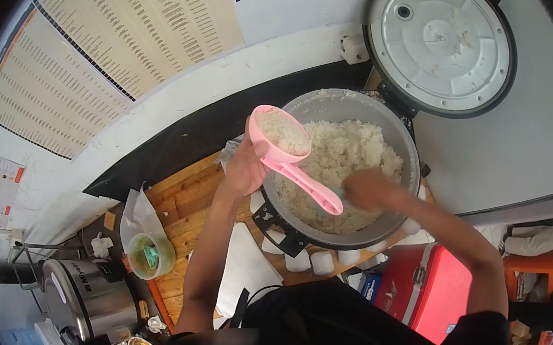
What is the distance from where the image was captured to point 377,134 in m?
0.500

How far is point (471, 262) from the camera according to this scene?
0.221 meters

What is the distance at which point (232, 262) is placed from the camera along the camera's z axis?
652 millimetres

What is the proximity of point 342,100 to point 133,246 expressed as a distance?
84.3 centimetres

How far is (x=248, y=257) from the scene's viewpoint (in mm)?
665

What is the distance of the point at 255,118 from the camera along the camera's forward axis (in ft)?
0.912

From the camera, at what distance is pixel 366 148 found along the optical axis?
508 mm

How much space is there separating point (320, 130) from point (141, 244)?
0.765m

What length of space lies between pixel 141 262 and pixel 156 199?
276 mm

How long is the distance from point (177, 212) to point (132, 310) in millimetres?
470

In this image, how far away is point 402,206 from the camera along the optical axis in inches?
12.51

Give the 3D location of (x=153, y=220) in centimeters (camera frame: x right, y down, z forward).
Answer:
(-49.5, 18.2, 73.2)

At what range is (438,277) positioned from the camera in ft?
1.267

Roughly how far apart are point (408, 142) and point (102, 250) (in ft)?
3.951

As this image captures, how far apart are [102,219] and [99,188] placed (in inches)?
10.79

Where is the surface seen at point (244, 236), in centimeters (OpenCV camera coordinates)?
(-11.0, 21.2, 68.8)

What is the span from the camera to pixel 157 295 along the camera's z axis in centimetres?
67.6

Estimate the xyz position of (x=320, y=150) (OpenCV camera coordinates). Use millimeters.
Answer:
(125, -64, 591)
